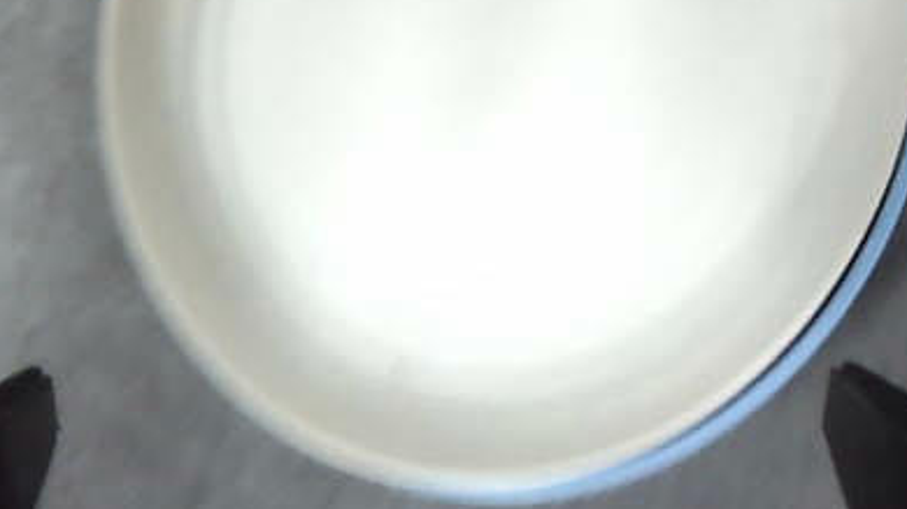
[request] With respect to the gripper, is the white plate @ (510, 36) located on the left or on the right?
[reply] right
[request] Report the white plate @ (510, 36)'s offset above or below the gripper's aim line in the gripper's own frame.
[reply] up by 0.002 m
[request] gripper pushed 0.2 m where it points... still short of the white plate @ (510, 36)?
[reply] no
